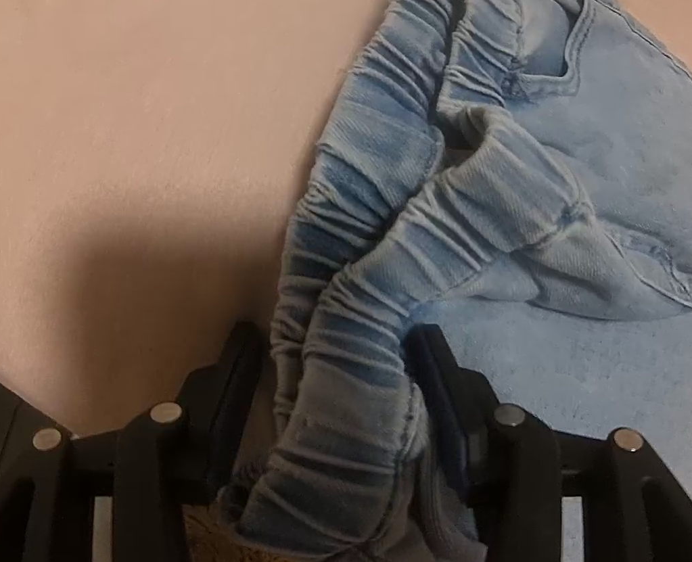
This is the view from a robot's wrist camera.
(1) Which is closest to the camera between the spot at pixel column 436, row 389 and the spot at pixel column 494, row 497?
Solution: The spot at pixel column 494, row 497.
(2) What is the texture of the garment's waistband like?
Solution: It is gathered into many small puckers and folds, as if elasticated.
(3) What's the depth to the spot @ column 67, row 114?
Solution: 109 millimetres.
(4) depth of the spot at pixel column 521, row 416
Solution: 76 millimetres.
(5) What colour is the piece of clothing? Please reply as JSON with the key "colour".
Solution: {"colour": "light blue"}
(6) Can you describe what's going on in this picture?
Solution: A light blue denim garment with a bunched-up waistband lies on a plain pinkish-beige surface. The two black jaws of a gripper reach in from the bottom, one on each side of part of the waistband. A soft shadow falls on the surface to the left.
